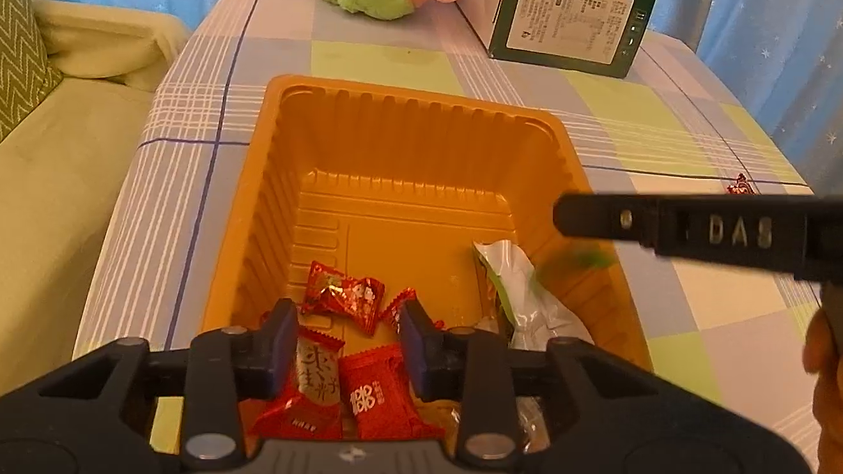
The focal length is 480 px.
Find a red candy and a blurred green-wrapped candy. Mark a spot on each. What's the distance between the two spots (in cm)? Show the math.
Red candy: at (342, 295), depth ≈ 26.2 cm
Blurred green-wrapped candy: at (575, 263), depth ≈ 26.3 cm
Difference in the image plane ≈ 14.1 cm
Depth difference = 26.3 − 26.2 = 0.1 cm
Total distance = √(difference in the image plane² + depth difference²) = √(14.1² + 0.1²) = 14.1 cm
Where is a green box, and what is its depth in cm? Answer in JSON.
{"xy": [569, 27], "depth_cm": 48.7}
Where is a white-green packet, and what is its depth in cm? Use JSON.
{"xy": [511, 282], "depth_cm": 27.0}
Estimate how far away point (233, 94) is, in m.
0.41
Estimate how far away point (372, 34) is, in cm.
52.0
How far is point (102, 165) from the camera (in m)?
0.81
